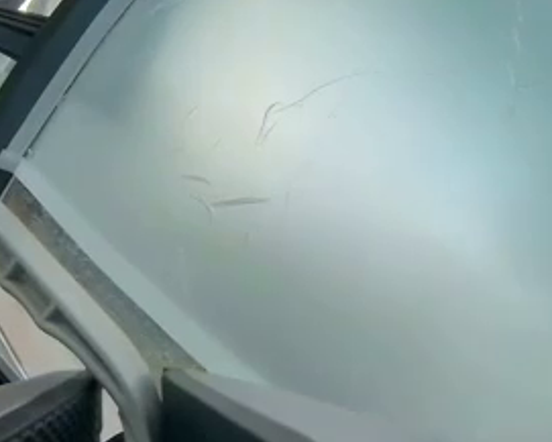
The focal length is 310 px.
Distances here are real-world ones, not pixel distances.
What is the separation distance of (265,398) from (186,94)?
55.4 centimetres

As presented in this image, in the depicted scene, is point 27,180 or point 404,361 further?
point 27,180

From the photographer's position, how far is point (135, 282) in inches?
18.48

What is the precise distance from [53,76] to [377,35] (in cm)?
66.5

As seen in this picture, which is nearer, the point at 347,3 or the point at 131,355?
the point at 131,355

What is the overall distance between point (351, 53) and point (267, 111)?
17.4 centimetres

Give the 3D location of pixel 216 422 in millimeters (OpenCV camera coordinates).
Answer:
(-12, 53, 73)

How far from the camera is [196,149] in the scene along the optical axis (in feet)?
1.67

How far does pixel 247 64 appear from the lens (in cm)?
53.2

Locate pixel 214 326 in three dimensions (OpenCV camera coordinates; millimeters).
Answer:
(-83, 159, 448)

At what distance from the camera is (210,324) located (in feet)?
1.47

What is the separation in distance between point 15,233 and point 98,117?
58.5cm

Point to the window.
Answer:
(408, 117)

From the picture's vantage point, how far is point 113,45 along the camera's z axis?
590 mm

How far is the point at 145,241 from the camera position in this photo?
0.48 metres

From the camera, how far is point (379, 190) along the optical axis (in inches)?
18.57

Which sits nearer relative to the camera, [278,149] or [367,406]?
[367,406]

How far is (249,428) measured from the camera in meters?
0.07
